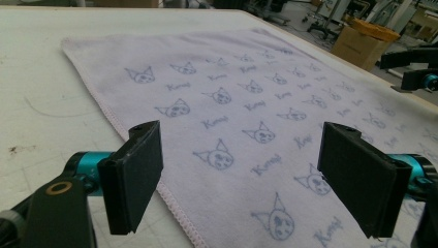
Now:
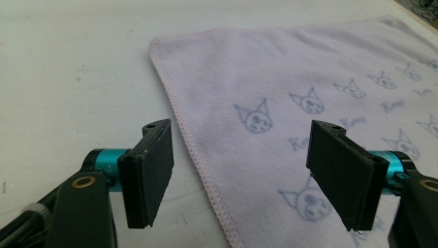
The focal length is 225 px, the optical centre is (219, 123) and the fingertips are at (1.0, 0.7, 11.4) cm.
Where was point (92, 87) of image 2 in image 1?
[14, 66]
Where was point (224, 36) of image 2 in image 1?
[123, 39]
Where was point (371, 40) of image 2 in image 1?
[240, 39]
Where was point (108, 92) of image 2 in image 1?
[28, 69]
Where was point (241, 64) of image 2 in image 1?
[136, 53]
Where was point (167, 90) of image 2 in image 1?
[77, 67]
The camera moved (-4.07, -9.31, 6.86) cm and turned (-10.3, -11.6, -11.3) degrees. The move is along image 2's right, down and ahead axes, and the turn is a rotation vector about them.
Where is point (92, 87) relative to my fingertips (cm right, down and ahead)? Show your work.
In image 1: (14, 66)
Lens distortion: small
Corrected for the turn = (14, 66) rotated by (10.3, 11.6, 11.3) degrees = (91, -1)
Disparity in y = -1 - 87 = -88 px
Pixels from centre = -1 - 123 = -124 px
Depth = (focal length · move down - pixels from centre · move ahead) / disparity = (225 · (-9.31) - (-124) · 6.86) / (-88) = (-2094.75 - (-850.64)) / (-88) = -1244.11 / (-88) = 14.1 cm
Right of the camera = (x - centre x) · depth / focal length = (92 - 219) · 14.1 / 225 = -8.0 cm
Down from the camera = (y - centre y) · depth / focal length = (87 - 123) · 14.1 / 225 = -2.3 cm
From the fingertips = (right, down, depth) - fingertips = (-8.0, -2.3, 14.1) - (1.0, 0.7, 11.4) = (-9.0, -3.0, 2.7) cm
Between the fingers? no
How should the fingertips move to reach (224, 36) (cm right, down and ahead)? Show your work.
In image 1: (123, 39)
Lens distortion: small
Corrected for the turn = (123, 39) rotated by (10.3, 11.6, 11.3) degrees = (189, -18)
Disparity in y = -18 - 36 = -54 px
Pixels from centre = -18 - 123 = -141 px
Depth = (focal length · move down - pixels from centre · move ahead) / disparity = (225 · (-9.31) - (-141) · 6.86) / (-54) = (-2094.75 - (-967.26)) / (-54) = -1127.49 / (-54) = 20.9 cm
Right of the camera = (x - centre x) · depth / focal length = (224 - 219) · 20.9 / 225 = 0.5 cm
Down from the camera = (y - centre y) · depth / focal length = (36 - 123) · 20.9 / 225 = -8.1 cm
From the fingertips = (right, down, depth) - fingertips = (0.5, -8.1, 20.9) - (1.0, 0.7, 11.4) = (-0.5, -8.8, 9.5) cm
Between the fingers? no
